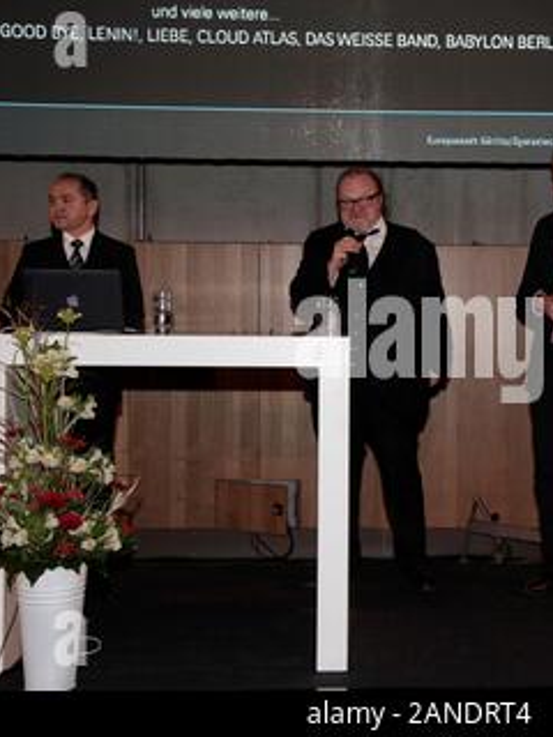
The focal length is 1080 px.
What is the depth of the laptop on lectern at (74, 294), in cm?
300.4
